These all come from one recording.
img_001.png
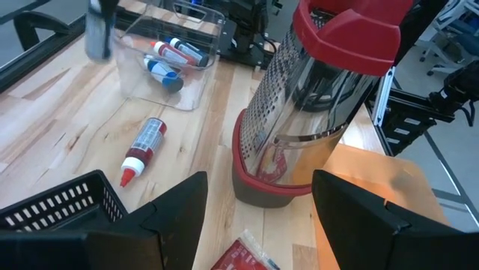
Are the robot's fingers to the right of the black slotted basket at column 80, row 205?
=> yes
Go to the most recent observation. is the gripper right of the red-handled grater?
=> no
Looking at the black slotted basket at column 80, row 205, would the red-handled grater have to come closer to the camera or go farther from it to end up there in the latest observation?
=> farther
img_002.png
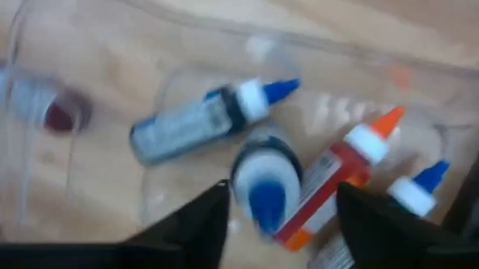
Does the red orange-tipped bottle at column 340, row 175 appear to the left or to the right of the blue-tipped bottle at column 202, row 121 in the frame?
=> right
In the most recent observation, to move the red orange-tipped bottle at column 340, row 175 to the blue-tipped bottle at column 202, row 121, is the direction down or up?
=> up
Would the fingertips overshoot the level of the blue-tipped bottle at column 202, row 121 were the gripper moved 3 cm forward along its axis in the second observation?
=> no
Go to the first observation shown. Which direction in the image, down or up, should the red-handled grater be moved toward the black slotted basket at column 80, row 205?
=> down
